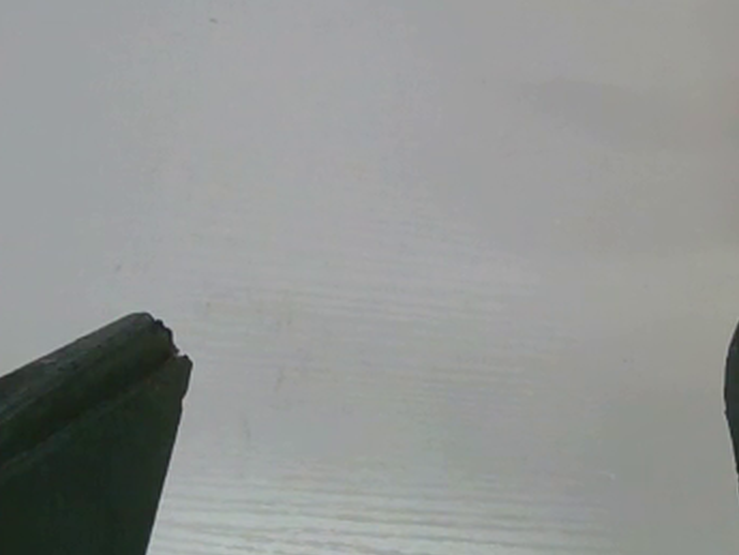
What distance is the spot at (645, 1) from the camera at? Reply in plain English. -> The spot at (645, 1) appears at a camera distance of 421 mm.
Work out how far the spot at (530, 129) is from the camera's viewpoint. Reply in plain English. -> From where the picture was taken, the spot at (530, 129) is about 391 mm away.
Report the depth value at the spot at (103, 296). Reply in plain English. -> The spot at (103, 296) lies at roughly 363 mm from the camera.
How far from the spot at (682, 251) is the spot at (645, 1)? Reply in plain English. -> The 3D distance between the spot at (645, 1) and the spot at (682, 251) comes to 132 mm.
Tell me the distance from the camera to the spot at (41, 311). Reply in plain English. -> The spot at (41, 311) sits 360 mm from the camera.
